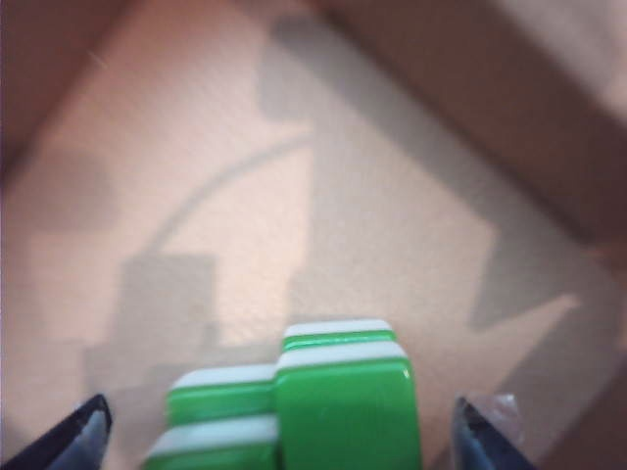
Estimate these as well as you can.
What distance separates the mahjong tiles at (324, 401) from the camera in metres? Roughly is fine.
0.10 m
Could you estimate how far point (330, 28) is from the camera in metres? Roughly is fine.
0.13 m
Please compute the straight-line distance between point (493, 393) and the mahjong tiles at (324, 401). Report lengths in metres. Roughly is fine.
0.07 m
Point (440, 324) and point (562, 313): distance in metres? Roughly is fine.
0.04 m
Where along the depth axis is point (562, 313), counting from the camera in metres? Roughly is fine.
0.14 m
Guess how far point (493, 393) is from the lens. Report lengths in metres. Roughly is fine.
0.14 m
does point (440, 324) exceed 0.06 m in distance from the camera
yep
If you stretched a string from point (156, 322) straight to point (330, 28), how long would it be in metres? Roughly is fine.
0.10 m
